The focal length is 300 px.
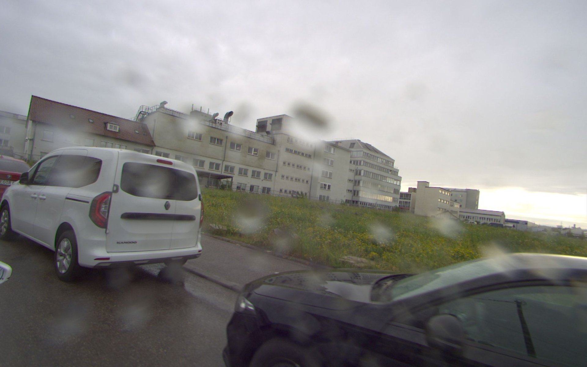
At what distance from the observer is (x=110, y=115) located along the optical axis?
52.4 m

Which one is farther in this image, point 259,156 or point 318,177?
point 318,177

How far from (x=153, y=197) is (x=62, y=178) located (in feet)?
3.73

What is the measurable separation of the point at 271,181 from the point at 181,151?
22.4 m

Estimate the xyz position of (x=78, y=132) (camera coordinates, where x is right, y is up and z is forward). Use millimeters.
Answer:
(-32366, 8554, 45045)

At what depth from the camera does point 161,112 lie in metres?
54.8

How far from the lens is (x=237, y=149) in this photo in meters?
70.1

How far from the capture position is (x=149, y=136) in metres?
54.0

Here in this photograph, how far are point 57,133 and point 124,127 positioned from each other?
400 inches

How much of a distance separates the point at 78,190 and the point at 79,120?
5343 cm

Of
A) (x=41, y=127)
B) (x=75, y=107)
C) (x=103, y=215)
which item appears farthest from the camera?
(x=75, y=107)

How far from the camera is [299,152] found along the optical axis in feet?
256

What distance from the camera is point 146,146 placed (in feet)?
170

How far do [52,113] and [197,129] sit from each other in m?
21.6

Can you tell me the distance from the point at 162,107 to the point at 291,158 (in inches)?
1236

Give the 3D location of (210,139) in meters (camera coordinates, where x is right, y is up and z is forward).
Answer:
(-16.76, 9.95, 59.85)

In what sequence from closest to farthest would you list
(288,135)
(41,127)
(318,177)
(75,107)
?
(41,127)
(75,107)
(288,135)
(318,177)

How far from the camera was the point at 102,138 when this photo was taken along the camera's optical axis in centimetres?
4727

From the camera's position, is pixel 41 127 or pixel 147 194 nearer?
pixel 147 194

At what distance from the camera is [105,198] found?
3704 millimetres

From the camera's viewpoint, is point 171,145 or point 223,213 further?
point 171,145

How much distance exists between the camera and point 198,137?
58.2m

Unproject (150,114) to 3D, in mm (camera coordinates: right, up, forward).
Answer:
(-27311, 14005, 56988)
